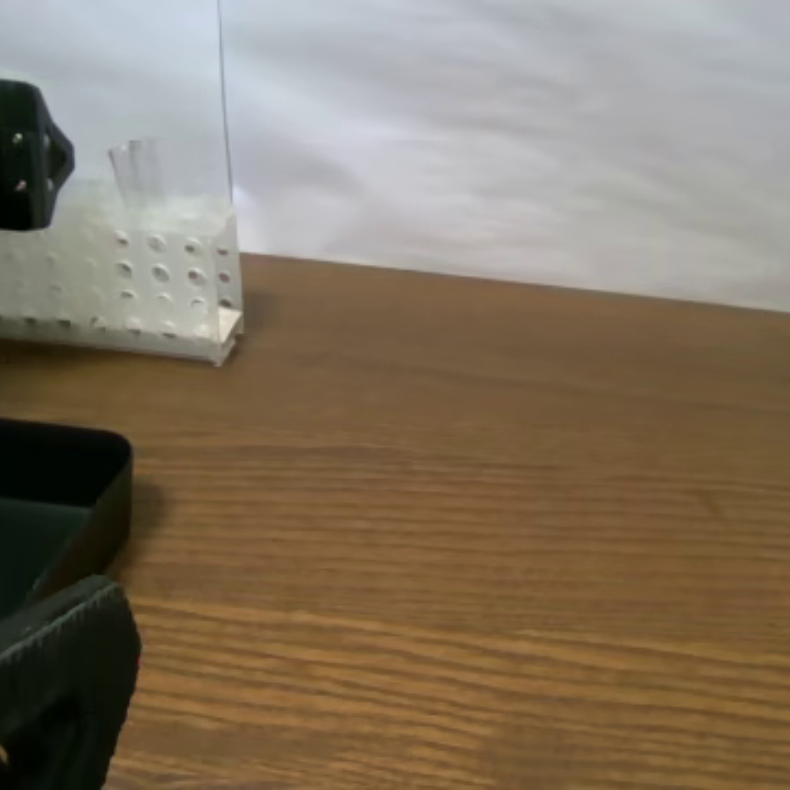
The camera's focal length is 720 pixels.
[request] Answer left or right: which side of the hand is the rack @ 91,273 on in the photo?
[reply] Left
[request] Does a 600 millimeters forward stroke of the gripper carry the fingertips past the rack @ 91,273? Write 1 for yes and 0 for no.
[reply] 1
